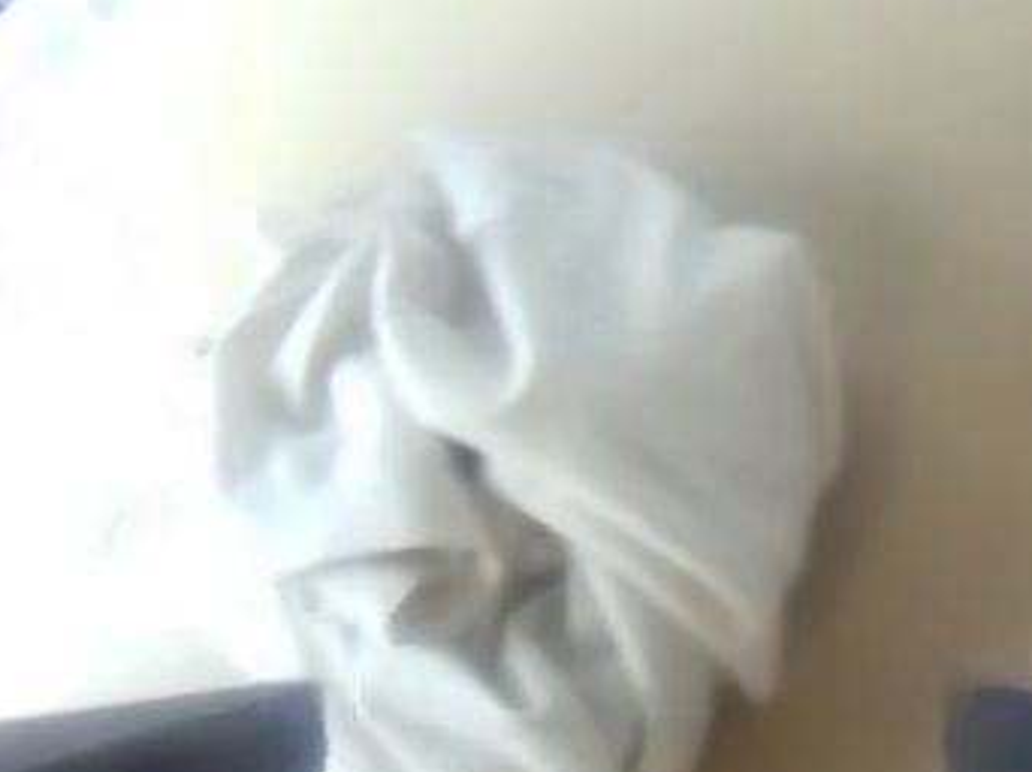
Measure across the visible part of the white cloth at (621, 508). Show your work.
True span ~ 14.4 cm
Endpoints: (284, 605), (839, 447)
Span in the image = sqrt((839 - 284)**2 + (605 - 447)**2) = 577 px
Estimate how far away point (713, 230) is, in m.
0.256
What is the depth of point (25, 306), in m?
0.515
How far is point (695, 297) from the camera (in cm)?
24.4
